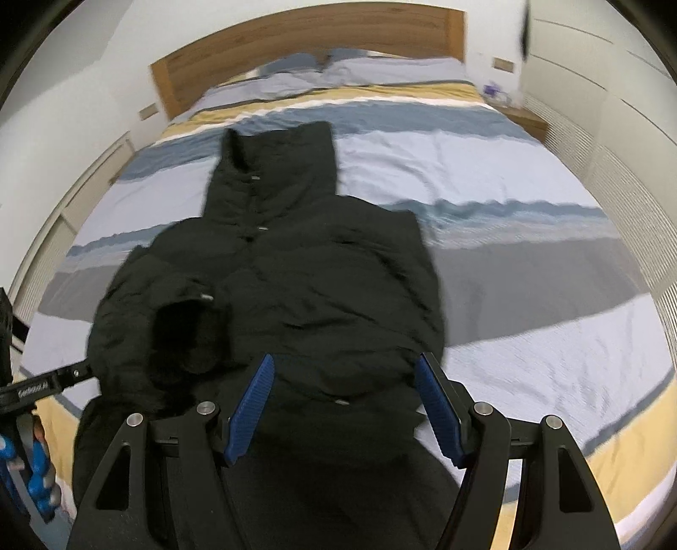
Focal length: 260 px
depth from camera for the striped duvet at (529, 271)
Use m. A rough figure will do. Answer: 0.32 meters
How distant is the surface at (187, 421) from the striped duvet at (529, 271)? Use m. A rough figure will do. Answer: 0.43 meters
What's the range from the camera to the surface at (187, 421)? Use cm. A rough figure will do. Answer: 6 centimeters
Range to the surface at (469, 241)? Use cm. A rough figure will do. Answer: 37 centimeters
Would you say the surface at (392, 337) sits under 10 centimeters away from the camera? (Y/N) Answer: N
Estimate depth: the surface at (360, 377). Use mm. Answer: 201 millimeters
